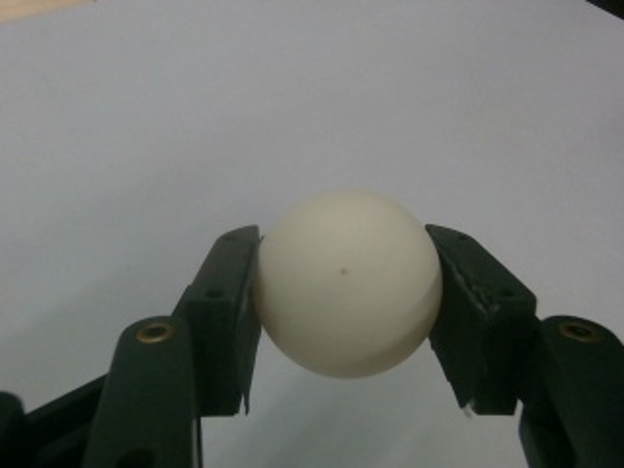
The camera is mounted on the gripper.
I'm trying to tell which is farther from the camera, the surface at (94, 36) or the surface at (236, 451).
the surface at (94, 36)
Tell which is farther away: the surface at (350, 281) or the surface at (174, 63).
the surface at (174, 63)
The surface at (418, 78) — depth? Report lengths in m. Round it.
approximately 0.29 meters
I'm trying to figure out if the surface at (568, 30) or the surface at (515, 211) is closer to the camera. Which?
the surface at (515, 211)
